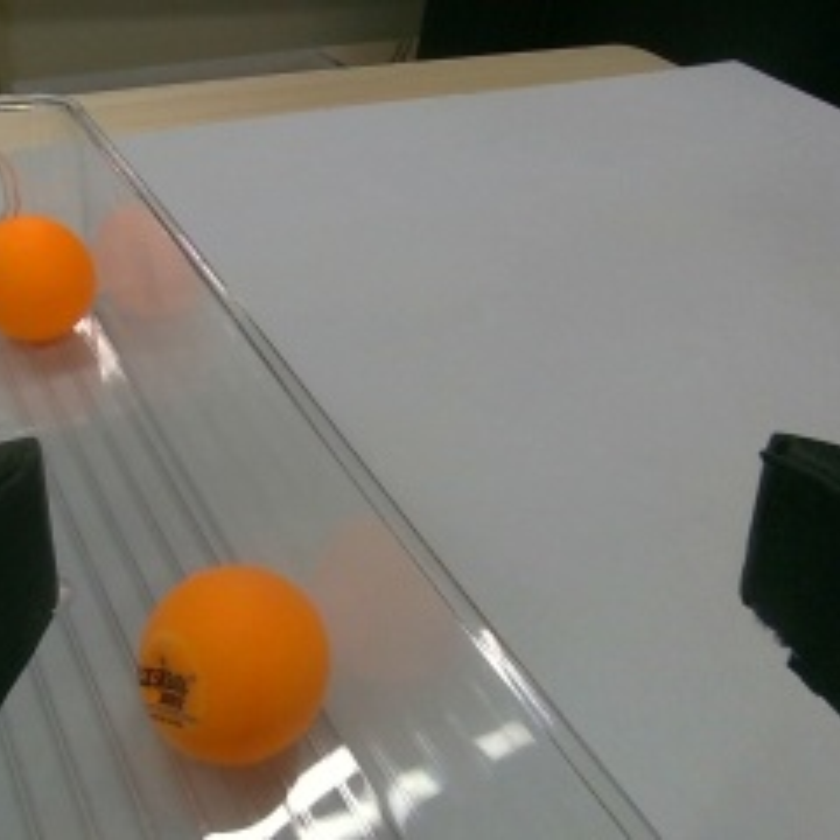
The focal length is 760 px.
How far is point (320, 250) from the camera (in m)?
0.326
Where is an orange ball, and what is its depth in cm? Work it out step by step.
Position in the image: (232, 656)
Edges: (232, 568), (232, 764)
Size in pixels = 764 - 568 = 196 px
Physical size ≈ 3.8 cm
Distance = focal length × physical size / size in pixels = 760 × 3.8 / 196 = 14.7 cm
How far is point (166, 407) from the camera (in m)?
0.247
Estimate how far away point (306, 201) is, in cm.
35.4
